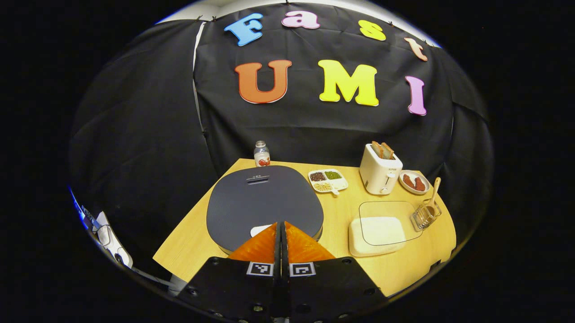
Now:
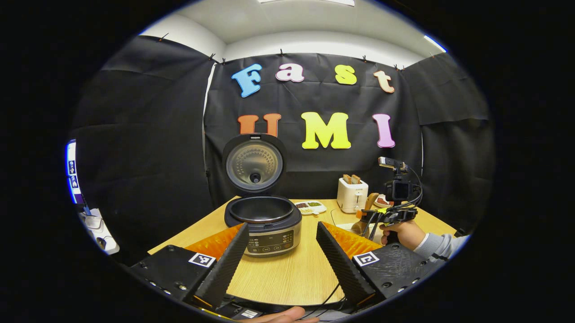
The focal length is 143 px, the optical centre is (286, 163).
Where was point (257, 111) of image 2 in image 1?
[259, 58]
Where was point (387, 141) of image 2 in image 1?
[419, 108]
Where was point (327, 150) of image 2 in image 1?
[350, 104]
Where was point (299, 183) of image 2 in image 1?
[314, 144]
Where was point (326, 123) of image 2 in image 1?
[350, 74]
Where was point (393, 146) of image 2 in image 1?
[424, 114]
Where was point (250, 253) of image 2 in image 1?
hidden
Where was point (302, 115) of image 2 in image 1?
[320, 63]
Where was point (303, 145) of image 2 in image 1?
[321, 97]
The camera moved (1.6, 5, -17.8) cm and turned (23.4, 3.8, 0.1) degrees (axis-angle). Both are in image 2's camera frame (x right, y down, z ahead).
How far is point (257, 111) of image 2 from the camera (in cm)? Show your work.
Match in image 1: (259, 58)
Lens distortion: too large to triangulate
Estimated depth ≈ 94.2 cm
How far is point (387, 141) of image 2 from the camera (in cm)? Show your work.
Match in image 1: (419, 108)
Lens distortion: too large to triangulate
Estimated depth ≈ 81.0 cm
